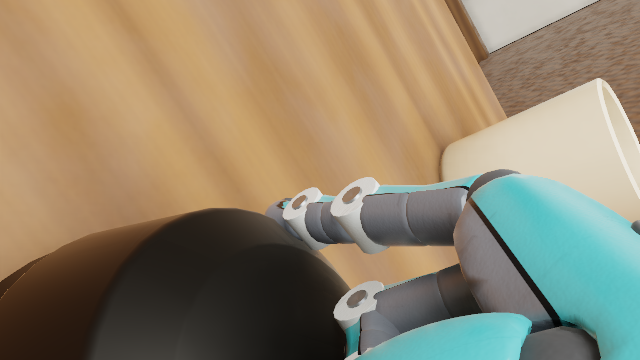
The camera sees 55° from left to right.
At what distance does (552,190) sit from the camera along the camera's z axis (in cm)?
7.9

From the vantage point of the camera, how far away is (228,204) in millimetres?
186

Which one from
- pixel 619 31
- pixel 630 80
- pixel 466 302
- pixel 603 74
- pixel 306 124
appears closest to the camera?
pixel 466 302

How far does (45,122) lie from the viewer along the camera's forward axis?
14.6 cm

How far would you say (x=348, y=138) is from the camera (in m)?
0.259

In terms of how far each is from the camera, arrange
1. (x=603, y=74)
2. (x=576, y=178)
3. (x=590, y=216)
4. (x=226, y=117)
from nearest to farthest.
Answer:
(x=590, y=216), (x=226, y=117), (x=576, y=178), (x=603, y=74)

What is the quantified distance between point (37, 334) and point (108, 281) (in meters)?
0.014

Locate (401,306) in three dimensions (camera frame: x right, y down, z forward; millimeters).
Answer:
(14, 21, 104)

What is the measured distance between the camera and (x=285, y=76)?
23.6 cm

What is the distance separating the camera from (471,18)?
3324mm

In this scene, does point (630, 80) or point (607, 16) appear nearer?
point (630, 80)

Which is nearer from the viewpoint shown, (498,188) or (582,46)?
(498,188)

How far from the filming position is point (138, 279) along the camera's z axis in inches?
3.83

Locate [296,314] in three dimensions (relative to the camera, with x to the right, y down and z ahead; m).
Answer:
(-0.004, 0.024, 0.107)

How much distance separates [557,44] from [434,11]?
2.627 metres

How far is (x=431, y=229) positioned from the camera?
9.7cm

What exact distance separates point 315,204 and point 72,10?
3.65 inches

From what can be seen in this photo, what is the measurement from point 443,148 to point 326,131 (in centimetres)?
11.4

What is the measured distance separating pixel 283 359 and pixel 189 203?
0.269 feet

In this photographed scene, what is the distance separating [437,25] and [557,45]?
8.587 ft

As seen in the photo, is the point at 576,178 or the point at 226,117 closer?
the point at 226,117

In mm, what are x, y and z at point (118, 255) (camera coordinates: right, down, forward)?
(-34, 13, 103)

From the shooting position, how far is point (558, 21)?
3.141m
